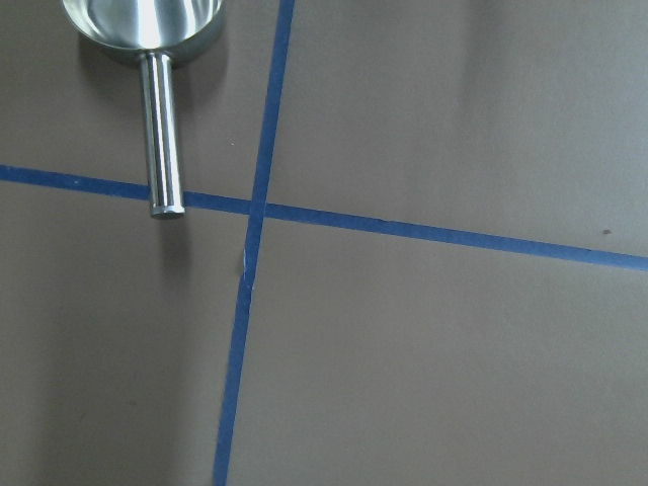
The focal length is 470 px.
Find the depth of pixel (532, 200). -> About 34.0 centimeters
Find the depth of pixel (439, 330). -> About 32.9 centimeters
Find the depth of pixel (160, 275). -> About 30.8 centimeters
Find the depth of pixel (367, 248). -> About 32.5 centimeters
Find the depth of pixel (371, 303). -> About 32.4 centimeters
